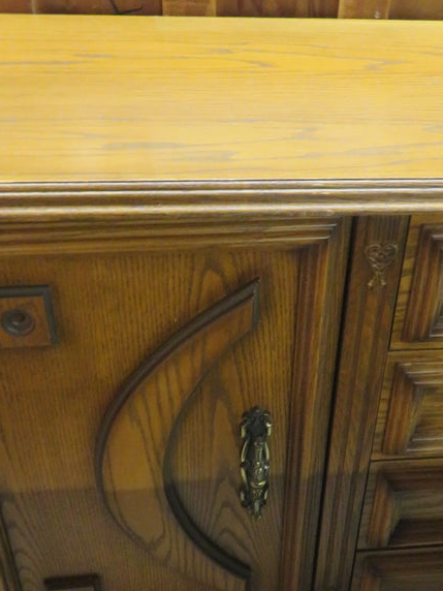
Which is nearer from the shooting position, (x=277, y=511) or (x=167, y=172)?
(x=167, y=172)

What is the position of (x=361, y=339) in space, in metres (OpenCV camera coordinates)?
(0.14, 0.05, 0.78)

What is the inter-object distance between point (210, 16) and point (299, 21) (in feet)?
0.39

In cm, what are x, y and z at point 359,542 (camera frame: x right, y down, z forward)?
(18, 31, 94)

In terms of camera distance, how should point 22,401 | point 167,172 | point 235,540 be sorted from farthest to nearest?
point 235,540 > point 22,401 > point 167,172

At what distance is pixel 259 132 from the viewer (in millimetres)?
741

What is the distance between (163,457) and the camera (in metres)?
0.85

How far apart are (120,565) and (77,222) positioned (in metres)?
0.48

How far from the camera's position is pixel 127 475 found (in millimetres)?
859

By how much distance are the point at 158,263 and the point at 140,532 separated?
36 centimetres

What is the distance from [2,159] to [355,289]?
34 cm

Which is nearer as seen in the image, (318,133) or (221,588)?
(318,133)

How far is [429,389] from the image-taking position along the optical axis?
2.68 ft

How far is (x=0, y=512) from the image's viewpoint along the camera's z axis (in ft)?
2.86

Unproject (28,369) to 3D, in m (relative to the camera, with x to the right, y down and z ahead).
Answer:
(-0.19, 0.07, 0.77)

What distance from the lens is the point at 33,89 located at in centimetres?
81

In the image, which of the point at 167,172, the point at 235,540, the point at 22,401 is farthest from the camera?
the point at 235,540

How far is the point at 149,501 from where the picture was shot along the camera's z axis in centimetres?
88

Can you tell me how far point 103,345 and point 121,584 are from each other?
1.23 feet

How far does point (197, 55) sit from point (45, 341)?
378 mm

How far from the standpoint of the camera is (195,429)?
840 mm

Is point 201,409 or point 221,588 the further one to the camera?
point 221,588

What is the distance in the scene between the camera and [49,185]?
2.14ft
